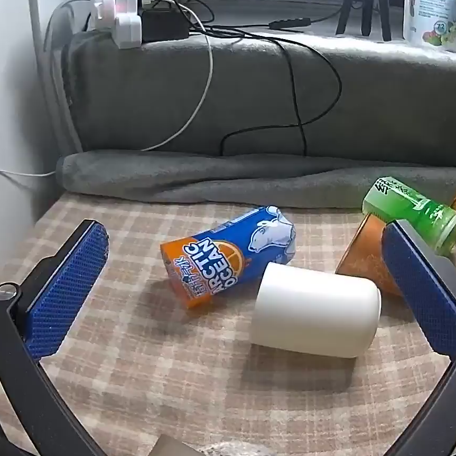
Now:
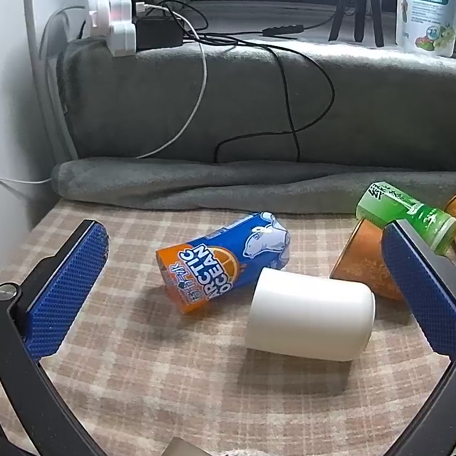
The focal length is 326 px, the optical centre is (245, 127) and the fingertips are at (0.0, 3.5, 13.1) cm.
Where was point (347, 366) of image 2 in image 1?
[351, 363]
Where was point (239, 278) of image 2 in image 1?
[244, 272]
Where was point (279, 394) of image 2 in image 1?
[283, 391]
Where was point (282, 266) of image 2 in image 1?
[288, 260]
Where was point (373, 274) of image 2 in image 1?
[379, 270]
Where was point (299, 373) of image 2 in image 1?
[304, 370]
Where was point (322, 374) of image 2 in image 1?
[326, 370]
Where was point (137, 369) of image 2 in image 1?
[140, 364]
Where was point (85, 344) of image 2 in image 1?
[89, 339]
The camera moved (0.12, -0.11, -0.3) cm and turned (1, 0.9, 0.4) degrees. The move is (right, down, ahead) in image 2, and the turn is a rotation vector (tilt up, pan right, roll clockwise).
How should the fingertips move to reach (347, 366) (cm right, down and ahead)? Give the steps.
Same point in image 1: (351, 363)
Lens distortion: too large to triangulate
Depth ≈ 21.3 cm
Right of the camera ≈ 8.7 cm
Down from the camera ≈ 20.4 cm
Offset = (right, down, depth) - fingertips = (8.7, 20.4, 21.3) - (0.0, 3.5, 13.1) = (8.7, 16.9, 8.2) cm
Is that point where the fingertips would close? no
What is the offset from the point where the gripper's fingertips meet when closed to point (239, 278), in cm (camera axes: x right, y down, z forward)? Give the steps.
Same point in image 1: (244, 272)
Lens distortion: too large to triangulate
Depth ≈ 27.2 cm
Right of the camera ≈ -0.6 cm
Down from the camera ≈ 13.6 cm
Offset = (right, down, depth) - fingertips = (-0.6, 13.6, 27.2) - (0.0, 3.5, 13.1) = (-0.6, 10.1, 14.1) cm
Is that point where the fingertips would close? no
